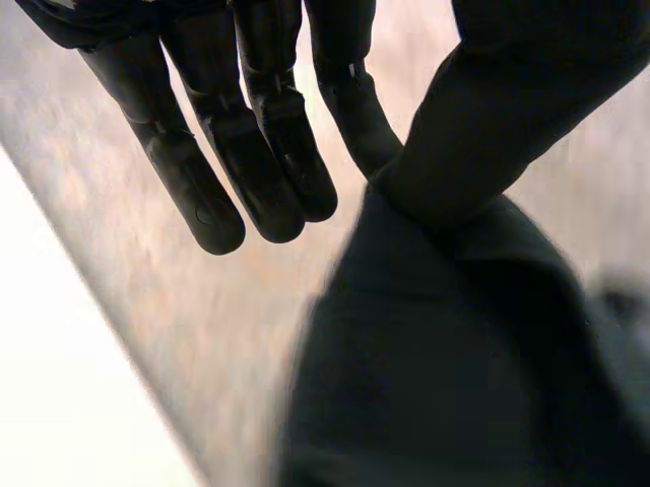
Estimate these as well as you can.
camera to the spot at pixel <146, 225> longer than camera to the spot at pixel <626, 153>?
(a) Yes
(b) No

a

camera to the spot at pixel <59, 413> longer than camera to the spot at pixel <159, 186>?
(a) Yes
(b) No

b

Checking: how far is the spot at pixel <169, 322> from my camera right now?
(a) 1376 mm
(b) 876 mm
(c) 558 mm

c

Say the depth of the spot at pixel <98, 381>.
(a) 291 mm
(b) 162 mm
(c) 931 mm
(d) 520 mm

d

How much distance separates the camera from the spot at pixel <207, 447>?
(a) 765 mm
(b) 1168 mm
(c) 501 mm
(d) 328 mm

c

